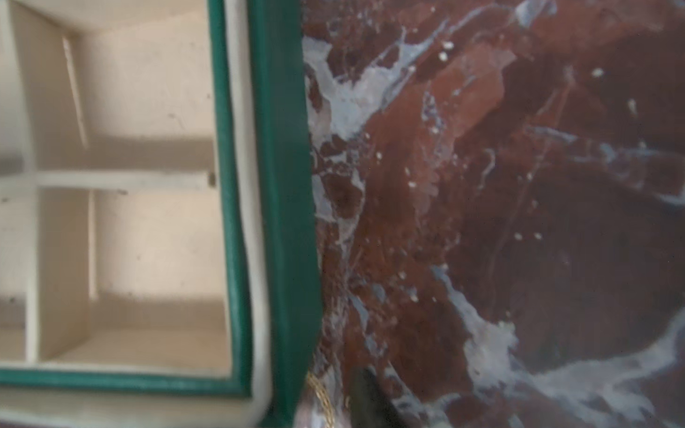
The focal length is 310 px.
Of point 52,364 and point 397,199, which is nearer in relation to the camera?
point 52,364

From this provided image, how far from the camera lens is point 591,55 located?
4.46 inches

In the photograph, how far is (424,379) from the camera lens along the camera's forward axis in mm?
120

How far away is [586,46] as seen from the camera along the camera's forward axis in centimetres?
11.3

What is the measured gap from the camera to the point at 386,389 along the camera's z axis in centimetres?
12.1

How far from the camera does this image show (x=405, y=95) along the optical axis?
0.378 feet

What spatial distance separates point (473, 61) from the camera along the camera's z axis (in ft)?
0.38

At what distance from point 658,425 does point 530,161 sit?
85 mm

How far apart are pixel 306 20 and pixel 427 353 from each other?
12.1 cm

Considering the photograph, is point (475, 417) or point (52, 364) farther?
point (475, 417)

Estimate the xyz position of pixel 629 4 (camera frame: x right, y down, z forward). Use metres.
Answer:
(0.087, -0.061, 0.112)

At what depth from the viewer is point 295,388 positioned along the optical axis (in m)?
0.07

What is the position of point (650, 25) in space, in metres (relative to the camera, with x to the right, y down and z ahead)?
(0.093, -0.054, 0.112)

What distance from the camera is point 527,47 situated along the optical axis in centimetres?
11.4

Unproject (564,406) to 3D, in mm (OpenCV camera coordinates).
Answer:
(71, 58, 119)

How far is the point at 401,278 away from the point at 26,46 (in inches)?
4.92

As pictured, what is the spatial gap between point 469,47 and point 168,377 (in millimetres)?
127

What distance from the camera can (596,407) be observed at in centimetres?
11.9

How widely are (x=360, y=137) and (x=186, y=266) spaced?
0.237 feet

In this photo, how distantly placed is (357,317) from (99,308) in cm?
8.4
